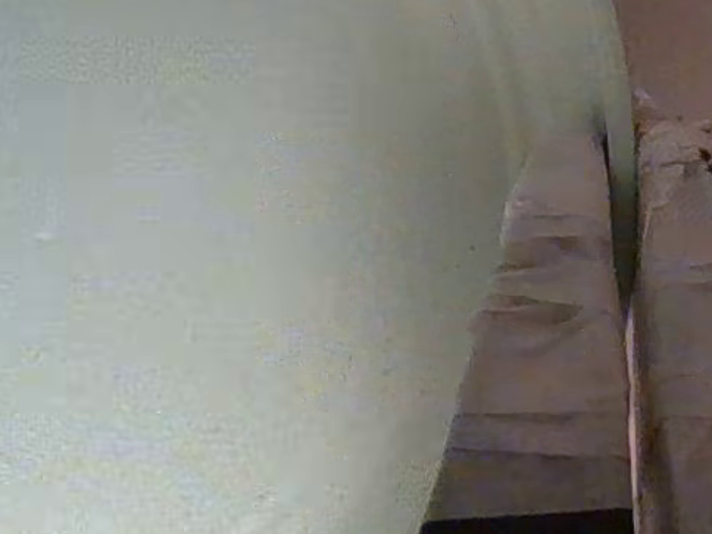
true distance the spot at (497, 136) to the spot at (221, 149) - 53 millimeters.
distance camera to the spot at (497, 136) - 150 millimeters.
the spot at (362, 524) depth (from camera) - 161 millimeters.
distance between the spot at (127, 12) and the spot at (324, 449) - 87 millimeters.
the spot at (221, 149) depth from viewpoint - 176 millimeters.
distance from camera to the spot at (121, 0) - 182 millimeters.
